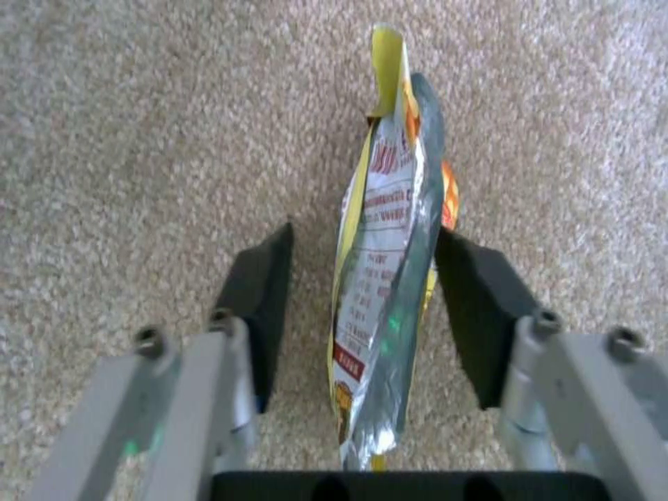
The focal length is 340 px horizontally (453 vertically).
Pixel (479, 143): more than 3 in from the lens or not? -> yes
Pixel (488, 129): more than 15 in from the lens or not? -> no
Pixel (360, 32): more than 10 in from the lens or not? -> no
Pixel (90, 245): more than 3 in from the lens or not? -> yes
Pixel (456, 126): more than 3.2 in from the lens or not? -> yes
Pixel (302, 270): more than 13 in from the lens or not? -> no
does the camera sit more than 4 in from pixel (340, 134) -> yes
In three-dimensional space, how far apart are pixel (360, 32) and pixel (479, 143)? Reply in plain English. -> They're about 2.6 in apart.
